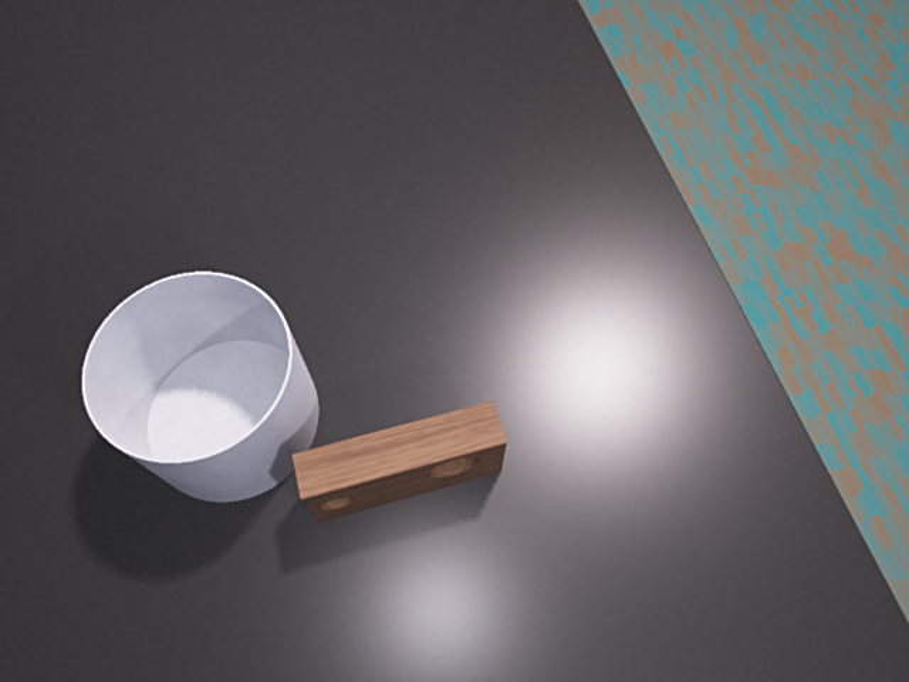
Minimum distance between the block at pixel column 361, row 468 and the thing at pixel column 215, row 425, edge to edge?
approximately 1.5 cm
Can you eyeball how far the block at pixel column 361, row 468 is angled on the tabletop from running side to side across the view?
approximately 16 deg
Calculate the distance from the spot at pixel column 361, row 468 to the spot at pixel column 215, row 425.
approximately 14.0 cm
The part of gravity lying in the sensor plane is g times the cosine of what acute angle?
approximately 65 deg
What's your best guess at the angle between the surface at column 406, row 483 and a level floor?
approximately 90 deg
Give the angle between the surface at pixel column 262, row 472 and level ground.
approximately 89 deg
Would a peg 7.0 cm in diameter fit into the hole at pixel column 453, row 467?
no
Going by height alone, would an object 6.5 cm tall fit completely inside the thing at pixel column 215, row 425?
yes
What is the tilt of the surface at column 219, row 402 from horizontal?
approximately 0 deg
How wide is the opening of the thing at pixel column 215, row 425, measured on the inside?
approximately 12.1 cm
